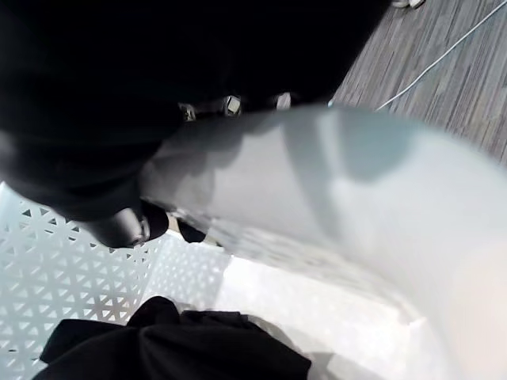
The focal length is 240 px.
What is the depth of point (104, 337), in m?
0.137
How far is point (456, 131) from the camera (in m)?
0.755
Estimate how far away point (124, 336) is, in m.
0.140
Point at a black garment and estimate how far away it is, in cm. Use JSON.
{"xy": [162, 344], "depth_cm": 13.6}
